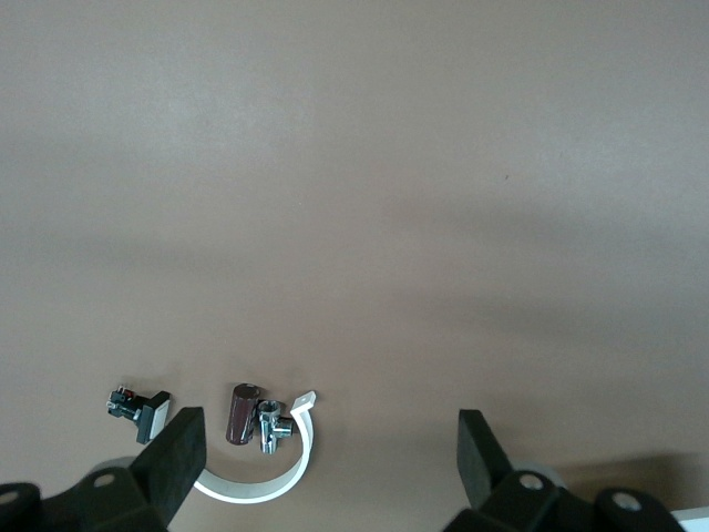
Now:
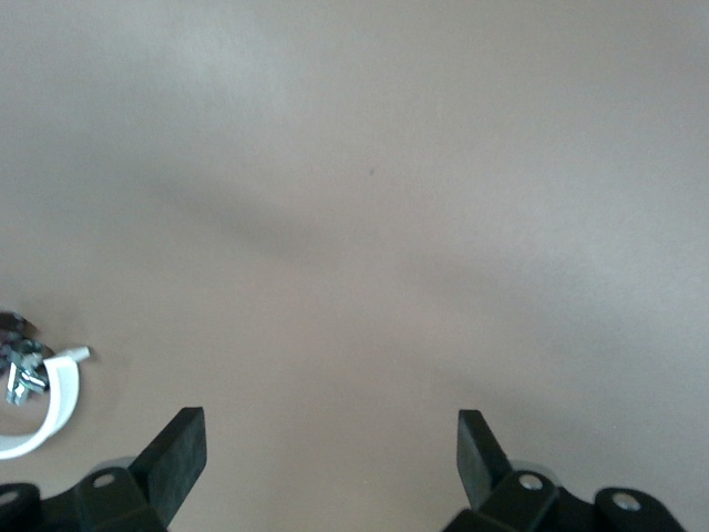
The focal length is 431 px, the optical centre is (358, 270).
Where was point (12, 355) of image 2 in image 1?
[261, 415]
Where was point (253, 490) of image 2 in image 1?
hidden
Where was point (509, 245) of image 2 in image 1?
[631, 199]
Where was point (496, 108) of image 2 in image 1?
[593, 96]
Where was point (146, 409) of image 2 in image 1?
[371, 425]
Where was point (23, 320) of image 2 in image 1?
[256, 387]
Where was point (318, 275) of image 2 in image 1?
[485, 273]
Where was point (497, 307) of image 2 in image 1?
[635, 250]
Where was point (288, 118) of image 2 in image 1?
[429, 159]
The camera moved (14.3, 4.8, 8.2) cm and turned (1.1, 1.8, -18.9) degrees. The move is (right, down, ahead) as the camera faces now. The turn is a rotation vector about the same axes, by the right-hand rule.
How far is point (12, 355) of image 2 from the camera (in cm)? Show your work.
Same point in image 1: (261, 415)
Lens distortion: small
Corrected for the turn = (261, 415) rotated by (-1.1, -1.8, 18.9) degrees = (202, 383)
Parallax in x = 202 − 12 = 190 px
Pixels from centre = 202 − 358 = -156 px
Depth = (focal length × move right − pixels from centre × move ahead) / parallax = (431 × 14.3 − (-156) × 8.2) / 190 = (6163.3 − (-1279.2)) / 190 = 7442.5 / 190 = 39.2 cm
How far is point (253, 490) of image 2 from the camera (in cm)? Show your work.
Same point in image 1: hidden, so can't triangulate
Depth ≈ 41.8 cm
